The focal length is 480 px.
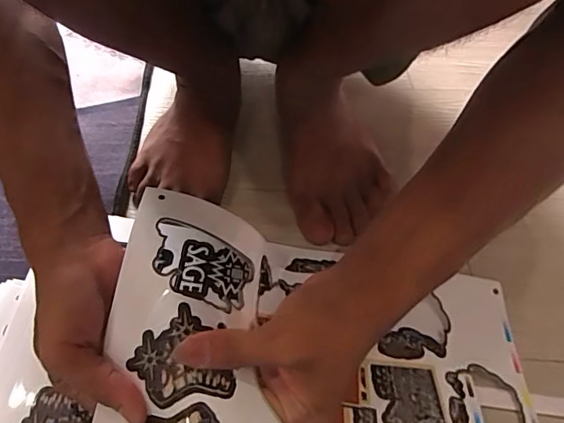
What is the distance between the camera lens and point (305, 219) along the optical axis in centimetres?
44.7

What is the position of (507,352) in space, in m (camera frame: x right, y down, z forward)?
(0.161, 0.103, 0.407)

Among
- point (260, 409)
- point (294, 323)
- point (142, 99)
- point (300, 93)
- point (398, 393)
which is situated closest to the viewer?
point (294, 323)

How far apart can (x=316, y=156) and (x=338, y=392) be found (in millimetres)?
230

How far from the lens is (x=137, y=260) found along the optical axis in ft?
1.031

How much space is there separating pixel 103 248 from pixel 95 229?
0.015 m

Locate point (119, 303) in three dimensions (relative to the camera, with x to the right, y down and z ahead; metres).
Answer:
(-0.105, 0.059, 0.299)

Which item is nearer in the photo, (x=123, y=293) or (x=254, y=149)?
(x=123, y=293)

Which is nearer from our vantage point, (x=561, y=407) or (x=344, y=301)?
(x=344, y=301)

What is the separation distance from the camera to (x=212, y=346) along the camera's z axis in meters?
0.278

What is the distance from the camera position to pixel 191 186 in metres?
0.445

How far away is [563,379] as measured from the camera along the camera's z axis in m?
0.402

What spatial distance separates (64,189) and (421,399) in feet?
0.920

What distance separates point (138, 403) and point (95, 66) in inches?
17.40

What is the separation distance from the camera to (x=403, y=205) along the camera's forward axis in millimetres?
322

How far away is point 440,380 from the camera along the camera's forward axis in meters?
0.369

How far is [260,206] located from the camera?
47.5cm

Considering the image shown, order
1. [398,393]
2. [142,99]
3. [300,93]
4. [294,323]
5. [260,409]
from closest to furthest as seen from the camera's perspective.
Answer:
[294,323]
[260,409]
[398,393]
[300,93]
[142,99]

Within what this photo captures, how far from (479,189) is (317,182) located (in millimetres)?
167

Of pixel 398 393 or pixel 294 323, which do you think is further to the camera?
pixel 398 393

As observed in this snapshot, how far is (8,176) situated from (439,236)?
0.280 m

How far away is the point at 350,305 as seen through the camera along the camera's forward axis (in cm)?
29.0

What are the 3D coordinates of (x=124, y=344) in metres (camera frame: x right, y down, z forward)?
(-0.097, 0.081, 0.288)
